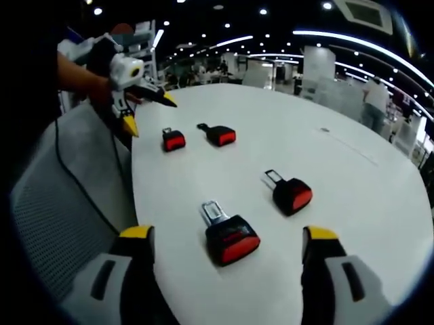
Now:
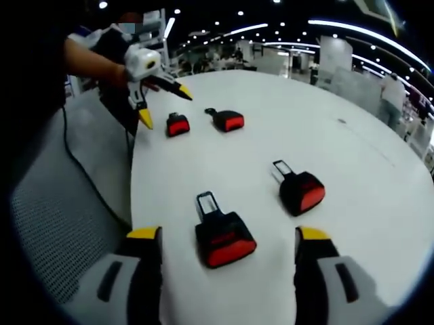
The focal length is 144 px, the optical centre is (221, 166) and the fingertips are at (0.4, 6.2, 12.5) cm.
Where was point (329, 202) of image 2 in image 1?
[317, 204]
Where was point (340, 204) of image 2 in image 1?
[327, 203]
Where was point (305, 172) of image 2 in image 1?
[294, 178]
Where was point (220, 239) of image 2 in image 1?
[228, 239]
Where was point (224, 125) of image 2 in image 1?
[218, 140]
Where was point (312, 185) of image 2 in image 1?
[301, 189]
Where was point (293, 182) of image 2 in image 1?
[285, 188]
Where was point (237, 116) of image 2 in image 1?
[229, 132]
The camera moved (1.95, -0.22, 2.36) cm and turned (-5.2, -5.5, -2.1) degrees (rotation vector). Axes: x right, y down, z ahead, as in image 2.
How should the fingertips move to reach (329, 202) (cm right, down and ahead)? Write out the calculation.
In image 1: (317, 204)
Lens distortion: too large to triangulate
Depth by eye: about 15.4 cm
Right of the camera: about 15.1 cm
Down from the camera: about 5.1 cm
From the fingertips = (right, down, depth) - fingertips = (15.1, 5.1, 15.4) - (0.4, 6.2, 12.5) = (14.7, -1.1, 2.9) cm
Is that point where the fingertips would close? no
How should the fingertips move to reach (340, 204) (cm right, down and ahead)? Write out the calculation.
In image 1: (327, 203)
Lens distortion: too large to triangulate
Depth by eye: about 14.8 cm
Right of the camera: about 17.2 cm
Down from the camera: about 5.5 cm
From the fingertips = (right, down, depth) - fingertips = (17.2, 5.5, 14.8) - (0.4, 6.2, 12.5) = (16.8, -0.7, 2.3) cm
Is that point where the fingertips would close? no
